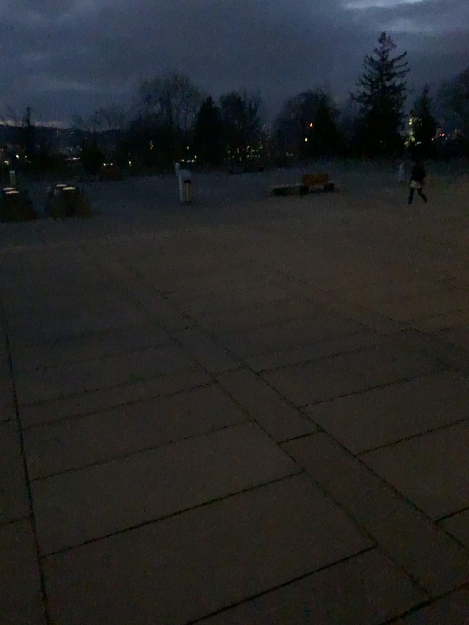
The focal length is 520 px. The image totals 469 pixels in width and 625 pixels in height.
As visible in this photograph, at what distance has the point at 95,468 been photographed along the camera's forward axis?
3.50 m

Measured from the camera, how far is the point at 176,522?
3.00m

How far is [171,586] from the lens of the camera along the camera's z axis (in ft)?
8.52

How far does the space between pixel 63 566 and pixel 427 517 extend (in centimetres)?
202

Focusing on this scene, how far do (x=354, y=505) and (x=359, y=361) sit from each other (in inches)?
79.3

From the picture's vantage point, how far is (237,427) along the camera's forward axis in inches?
157

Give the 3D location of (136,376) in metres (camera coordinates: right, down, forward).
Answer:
(-0.91, 0.66, 4.90)

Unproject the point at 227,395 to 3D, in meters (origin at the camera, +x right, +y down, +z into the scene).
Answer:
(-0.05, 0.78, 4.49)

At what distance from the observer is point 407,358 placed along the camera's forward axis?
4.93 meters

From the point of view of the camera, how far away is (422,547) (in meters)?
2.77

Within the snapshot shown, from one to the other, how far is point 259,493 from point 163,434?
983 mm

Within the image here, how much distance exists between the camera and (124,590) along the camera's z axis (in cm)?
257

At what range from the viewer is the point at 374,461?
3.50 meters

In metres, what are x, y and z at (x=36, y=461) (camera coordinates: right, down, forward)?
(-1.36, 1.08, 3.60)

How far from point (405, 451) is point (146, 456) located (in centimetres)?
180

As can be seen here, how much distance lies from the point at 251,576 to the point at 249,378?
88.6 inches

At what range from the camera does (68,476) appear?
343cm
